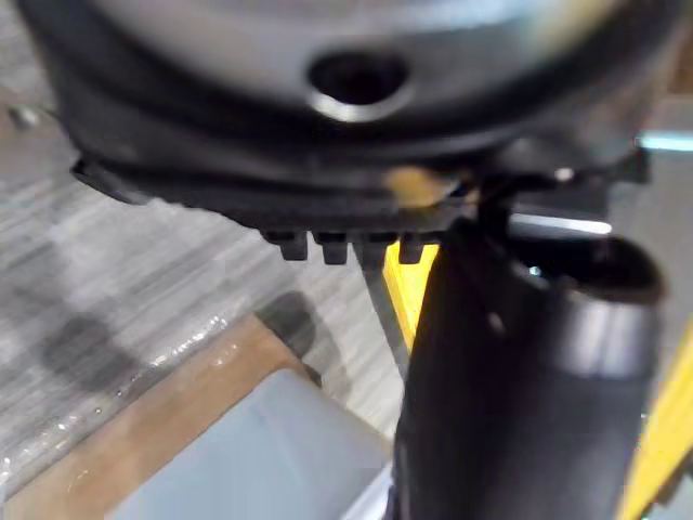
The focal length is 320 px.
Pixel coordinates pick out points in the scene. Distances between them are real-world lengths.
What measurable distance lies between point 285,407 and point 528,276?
0.55 m

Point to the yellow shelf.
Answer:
(410, 290)

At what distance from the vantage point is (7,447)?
56.0cm

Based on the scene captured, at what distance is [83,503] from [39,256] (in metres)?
0.41

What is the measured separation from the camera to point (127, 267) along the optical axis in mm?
581

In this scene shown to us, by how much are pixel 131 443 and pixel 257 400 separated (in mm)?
254

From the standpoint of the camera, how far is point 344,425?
462 millimetres

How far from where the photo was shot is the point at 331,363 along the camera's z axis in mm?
1068

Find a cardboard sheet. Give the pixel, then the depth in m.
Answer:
(162, 424), 0.597 m

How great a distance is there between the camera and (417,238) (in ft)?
0.37

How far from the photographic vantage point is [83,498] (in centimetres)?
54.3

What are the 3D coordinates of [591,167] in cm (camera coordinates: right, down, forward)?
(3.6, -1.8, 5.1)

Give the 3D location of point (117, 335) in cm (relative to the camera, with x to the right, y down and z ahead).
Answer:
(-45.9, 10.4, 61.2)

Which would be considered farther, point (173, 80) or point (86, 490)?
point (86, 490)

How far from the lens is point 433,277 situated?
67mm

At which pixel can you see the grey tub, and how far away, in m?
(260, 454), 0.480 m

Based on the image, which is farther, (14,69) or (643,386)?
(14,69)

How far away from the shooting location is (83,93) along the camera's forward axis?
0.144 feet

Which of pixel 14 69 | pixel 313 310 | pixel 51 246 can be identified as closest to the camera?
pixel 14 69

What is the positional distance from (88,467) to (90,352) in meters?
0.21
